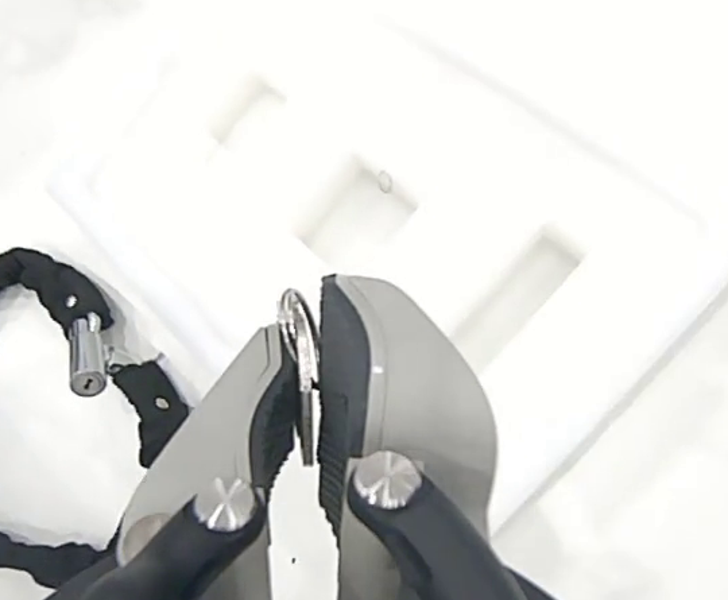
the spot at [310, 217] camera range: 32.7 cm
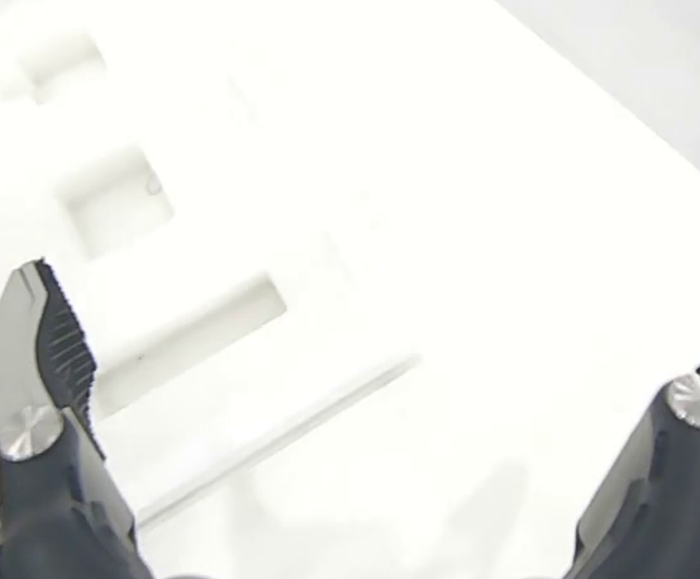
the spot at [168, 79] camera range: 33.9 cm
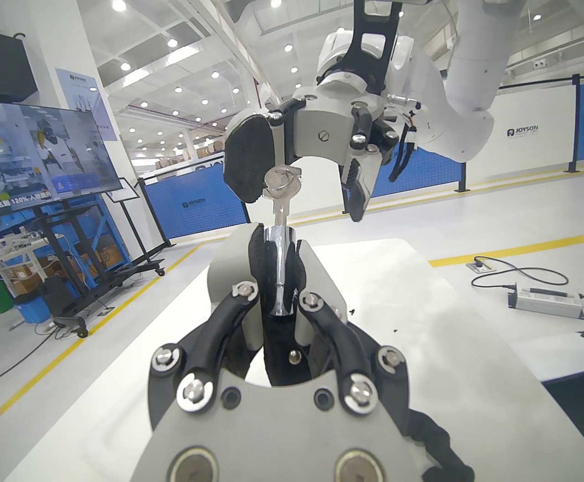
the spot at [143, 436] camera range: 23.2 cm
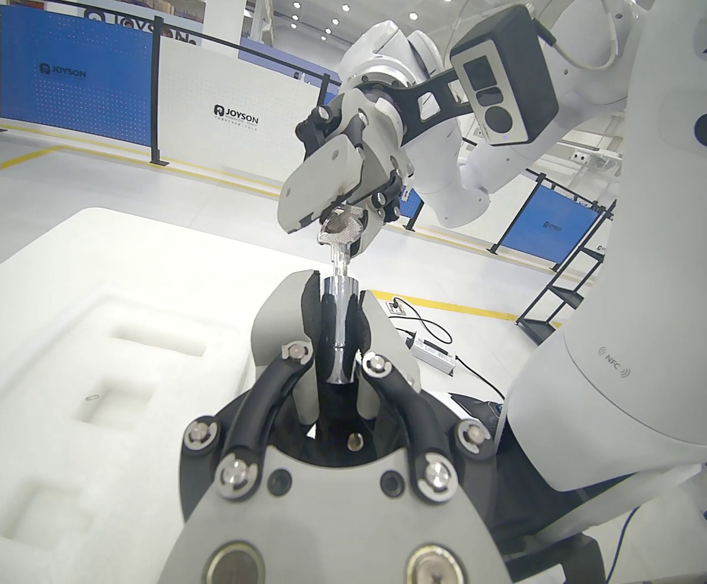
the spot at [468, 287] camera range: 239.8 cm
